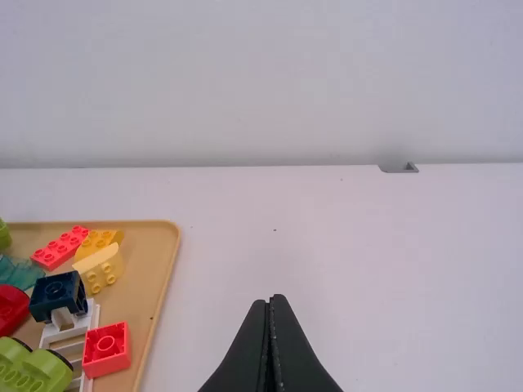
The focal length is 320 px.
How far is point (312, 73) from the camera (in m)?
0.509
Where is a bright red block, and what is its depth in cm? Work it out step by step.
Pixel: (107, 350)
Edges: (100, 327), (111, 372)
Apparent size = √((111 - 100)² + (372 - 327)²) = 46 px
Physical size ≈ 3.7 cm
Distance from the camera = focal length × physical size / apparent size = 320 × 3.7 / 46 = 25.7 cm
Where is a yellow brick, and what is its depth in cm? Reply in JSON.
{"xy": [109, 238], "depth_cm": 36.8}
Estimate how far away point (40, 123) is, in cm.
53.2
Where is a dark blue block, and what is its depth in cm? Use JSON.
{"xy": [60, 296], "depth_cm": 26.0}
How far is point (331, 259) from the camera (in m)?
0.372
